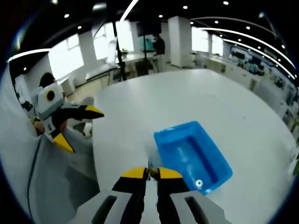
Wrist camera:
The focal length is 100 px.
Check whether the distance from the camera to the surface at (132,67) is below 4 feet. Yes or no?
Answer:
no
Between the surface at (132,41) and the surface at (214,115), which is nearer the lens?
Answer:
the surface at (214,115)
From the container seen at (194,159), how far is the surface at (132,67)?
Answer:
approx. 9.0 feet
